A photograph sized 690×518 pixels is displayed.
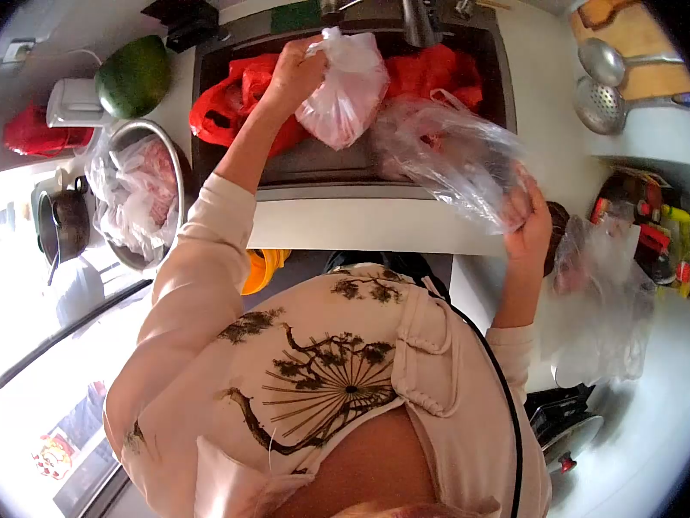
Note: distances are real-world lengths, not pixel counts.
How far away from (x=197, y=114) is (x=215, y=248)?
249mm

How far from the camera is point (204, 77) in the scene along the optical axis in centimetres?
43.7

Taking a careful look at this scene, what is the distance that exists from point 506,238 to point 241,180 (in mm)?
354

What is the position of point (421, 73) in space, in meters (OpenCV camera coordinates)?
(0.162, -0.380, 0.426)

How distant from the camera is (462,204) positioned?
14.01 inches

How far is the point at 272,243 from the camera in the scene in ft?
3.344

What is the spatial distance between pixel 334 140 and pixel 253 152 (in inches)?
6.39

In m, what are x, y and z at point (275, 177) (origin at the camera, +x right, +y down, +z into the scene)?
(-0.161, -0.191, 0.584)

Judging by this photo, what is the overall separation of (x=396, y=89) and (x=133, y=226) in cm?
62.5

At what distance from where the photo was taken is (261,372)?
0.551 feet

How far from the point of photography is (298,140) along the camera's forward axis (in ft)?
1.843

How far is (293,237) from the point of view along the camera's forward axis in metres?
1.024

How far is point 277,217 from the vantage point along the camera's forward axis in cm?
102.3

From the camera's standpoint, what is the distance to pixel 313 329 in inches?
8.55

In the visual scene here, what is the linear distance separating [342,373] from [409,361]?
0.062m

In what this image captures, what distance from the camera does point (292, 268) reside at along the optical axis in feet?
4.083

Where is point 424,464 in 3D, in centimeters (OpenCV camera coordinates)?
(5.6, 13.9, 13.4)
